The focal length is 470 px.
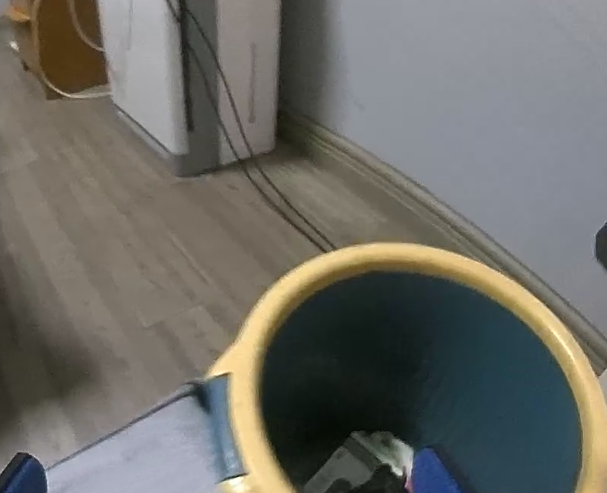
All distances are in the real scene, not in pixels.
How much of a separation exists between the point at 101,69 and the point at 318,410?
1.235 metres

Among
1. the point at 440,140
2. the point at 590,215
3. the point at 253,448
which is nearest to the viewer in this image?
the point at 253,448

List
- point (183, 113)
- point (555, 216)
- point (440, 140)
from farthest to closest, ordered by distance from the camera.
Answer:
1. point (183, 113)
2. point (440, 140)
3. point (555, 216)

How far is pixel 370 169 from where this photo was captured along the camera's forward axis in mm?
873

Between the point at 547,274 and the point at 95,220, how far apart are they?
75.6 cm

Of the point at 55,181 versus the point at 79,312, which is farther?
the point at 55,181

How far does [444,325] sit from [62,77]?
127.7 cm

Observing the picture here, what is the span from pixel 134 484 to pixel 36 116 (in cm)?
121.8

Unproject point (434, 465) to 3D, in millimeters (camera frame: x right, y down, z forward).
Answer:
(32, 50, 99)

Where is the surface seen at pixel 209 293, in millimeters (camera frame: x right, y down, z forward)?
(-136, 67, 671)

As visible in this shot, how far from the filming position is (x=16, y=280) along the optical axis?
648mm

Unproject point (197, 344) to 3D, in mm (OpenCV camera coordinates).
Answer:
(-139, 128, 596)

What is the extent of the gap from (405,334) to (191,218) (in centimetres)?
50.9

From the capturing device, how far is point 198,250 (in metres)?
0.739

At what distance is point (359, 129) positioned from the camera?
2.865 ft

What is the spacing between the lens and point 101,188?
2.816ft

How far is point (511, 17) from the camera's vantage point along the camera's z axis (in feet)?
1.786

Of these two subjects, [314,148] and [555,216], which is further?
[314,148]

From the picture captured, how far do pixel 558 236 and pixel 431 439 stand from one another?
0.363 meters

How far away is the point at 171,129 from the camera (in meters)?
0.849

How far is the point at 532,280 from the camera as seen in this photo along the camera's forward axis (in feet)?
2.188

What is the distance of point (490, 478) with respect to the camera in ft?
1.233

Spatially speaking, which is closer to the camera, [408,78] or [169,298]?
[169,298]
